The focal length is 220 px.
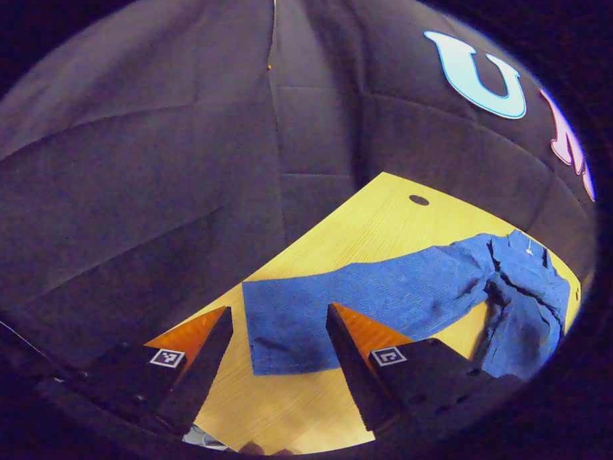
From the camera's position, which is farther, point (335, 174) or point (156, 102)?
point (335, 174)

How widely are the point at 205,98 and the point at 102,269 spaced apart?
548 millimetres

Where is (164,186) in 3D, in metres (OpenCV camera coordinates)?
(-0.332, -0.122, 0.417)

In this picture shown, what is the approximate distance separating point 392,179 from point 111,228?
73.1 cm

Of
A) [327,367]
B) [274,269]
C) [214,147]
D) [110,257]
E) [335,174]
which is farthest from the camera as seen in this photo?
[335,174]

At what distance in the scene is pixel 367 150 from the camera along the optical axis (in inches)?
25.84

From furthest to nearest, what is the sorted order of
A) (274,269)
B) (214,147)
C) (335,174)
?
(335,174) → (214,147) → (274,269)

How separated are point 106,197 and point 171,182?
6.64 inches

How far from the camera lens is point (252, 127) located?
1.833 feet

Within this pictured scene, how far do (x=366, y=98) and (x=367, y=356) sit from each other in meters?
0.714

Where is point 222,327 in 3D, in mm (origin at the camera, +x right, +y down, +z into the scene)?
(-55, 76, 123)

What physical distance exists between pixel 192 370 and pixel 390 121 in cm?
72.0

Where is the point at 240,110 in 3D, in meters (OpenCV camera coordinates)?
(-0.172, -0.385, 0.500)

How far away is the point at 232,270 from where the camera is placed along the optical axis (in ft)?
2.246

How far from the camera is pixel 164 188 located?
1.372 feet

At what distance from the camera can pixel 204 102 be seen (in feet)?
1.334

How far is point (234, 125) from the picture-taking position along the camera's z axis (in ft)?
1.660

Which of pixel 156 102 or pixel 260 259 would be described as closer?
pixel 156 102

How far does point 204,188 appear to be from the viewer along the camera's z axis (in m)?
0.508

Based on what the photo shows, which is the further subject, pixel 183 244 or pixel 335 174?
pixel 335 174

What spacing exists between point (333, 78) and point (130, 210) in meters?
0.718

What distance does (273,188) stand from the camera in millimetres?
721

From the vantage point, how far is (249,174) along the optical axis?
61.5 centimetres
